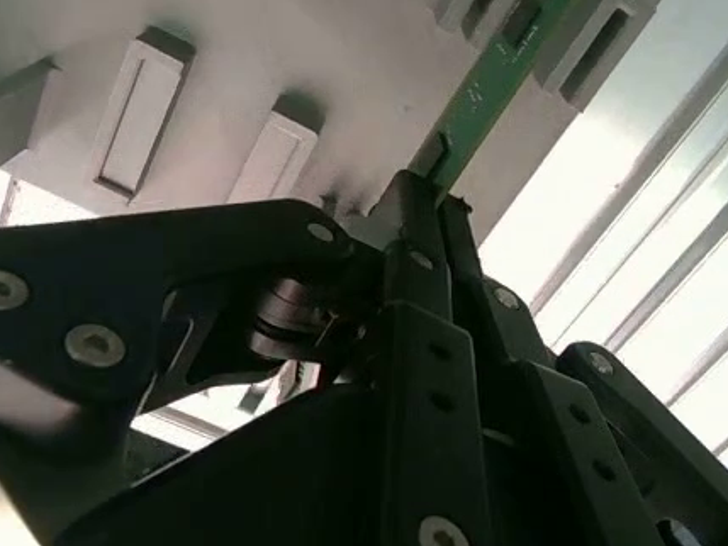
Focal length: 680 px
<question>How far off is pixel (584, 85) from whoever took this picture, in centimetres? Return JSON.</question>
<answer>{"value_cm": 19.3}</answer>
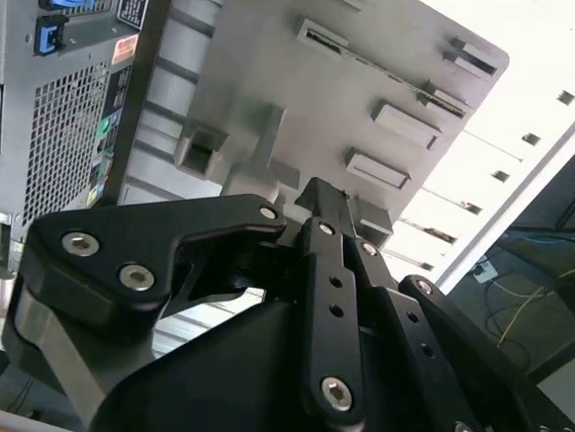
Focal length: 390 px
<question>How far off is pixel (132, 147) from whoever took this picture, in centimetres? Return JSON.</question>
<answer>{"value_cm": 36.2}</answer>
